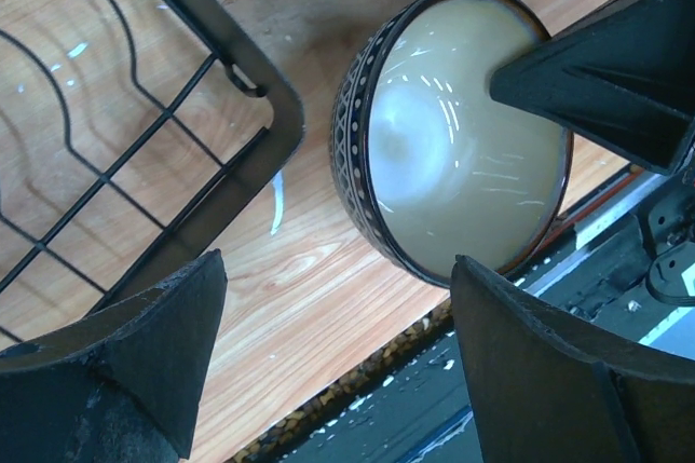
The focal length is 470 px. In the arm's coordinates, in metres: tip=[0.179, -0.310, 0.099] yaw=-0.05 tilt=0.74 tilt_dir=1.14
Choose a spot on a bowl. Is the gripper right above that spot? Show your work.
Bowl: pixel (448, 134)
Where the gripper would land: (278, 206)
Error right in the picture ≈ 0.073 m
Error up in the picture ≈ 0.037 m
Picture right, in the arm's axes = (cos(yaw), sin(yaw)) = (cos(-0.05), sin(-0.05)) = (0.999, -0.050)
Picture up, in the arm's axes = (-sin(yaw), cos(yaw)) = (0.050, 0.999)
Move = error right · picture right + error up · picture up = 0.073 · (0.999, -0.050) + 0.037 · (0.050, 0.999) = (0.075, 0.033) m
New position = tip + move = (0.179, -0.310) + (0.075, 0.033) = (0.254, -0.277) m
Length of the move = √(0.075² + 0.033²) = 0.082 m
Lined up (within 0.02 m)? 0.082 ≥ 0.02, so no
